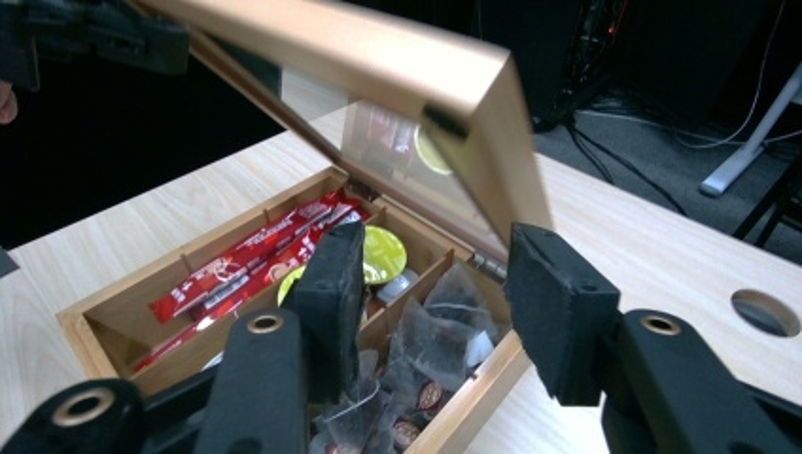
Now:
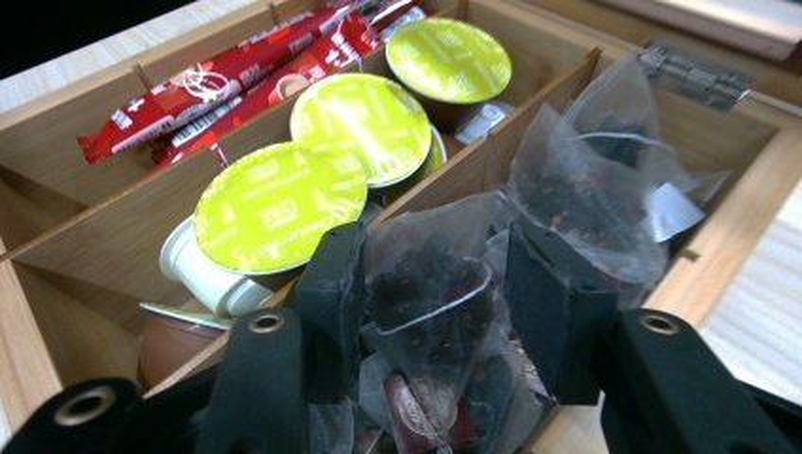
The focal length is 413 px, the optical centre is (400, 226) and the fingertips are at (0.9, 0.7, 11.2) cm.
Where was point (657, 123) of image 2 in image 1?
[480, 297]
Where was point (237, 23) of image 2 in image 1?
[244, 224]
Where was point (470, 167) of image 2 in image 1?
[378, 323]
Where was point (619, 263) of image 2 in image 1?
[447, 380]
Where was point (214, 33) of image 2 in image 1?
[229, 231]
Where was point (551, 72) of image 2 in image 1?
[433, 257]
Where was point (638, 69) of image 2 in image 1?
[467, 268]
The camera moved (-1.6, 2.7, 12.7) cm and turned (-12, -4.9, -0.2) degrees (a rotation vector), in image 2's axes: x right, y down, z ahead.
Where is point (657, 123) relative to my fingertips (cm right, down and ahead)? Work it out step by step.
In image 1: (480, 297)
Lens distortion: small
Corrected for the turn = (480, 297) rotated by (12, 4.9, 0.2) degrees = (516, 211)
Shift in x = 516 - 657 = -141 px
Pixels from centre = 516 - 400 = 116 px
Depth = (focal length * move right - pixels from centre * move ahead) / shift = (413 * (-1.6) - 116 * 12.7) / (-141) = (-660.8 - 1473.2) / (-141) = -2134 / (-141) = 15.1 cm
Right of the camera = (x - centre x) * depth / focal length = (657 - 400) * 15.1 / 413 = 9.4 cm
Down from the camera = (y - centre y) * depth / focal length = (123 - 226) * 15.1 / 413 = -3.8 cm
Offset = (right, down, depth) - fingertips = (9.4, -3.8, 15.1) - (0.9, 0.7, 11.2) = (8.5, -4.5, 3.9) cm
Is that point where the fingertips would close? no
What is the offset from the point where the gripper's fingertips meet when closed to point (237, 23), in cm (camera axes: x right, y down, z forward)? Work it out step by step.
In image 1: (244, 224)
Lens distortion: small
Corrected for the turn = (244, 224) rotated by (12, 4.9, 0.2) degrees = (280, 137)
Shift in y = 137 - 23 = 114 px
Pixels from centre = 137 - 226 = -89 px
Depth = (focal length * move down - pixels from centre * move ahead) / shift = (413 * 2.7 - (-89) * 12.7) / 114 = (1115.1 - (-1130.3)) / 114 = 2245.4 / 114 = 19.7 cm
Right of the camera ~ -7.9 cm
Down from the camera ~ -9.8 cm
Offset = (right, down, depth) - fingertips = (-7.9, -9.8, 19.7) - (0.9, 0.7, 11.2) = (-8.8, -10.5, 8.5) cm
Is that point where the fingertips would close? no
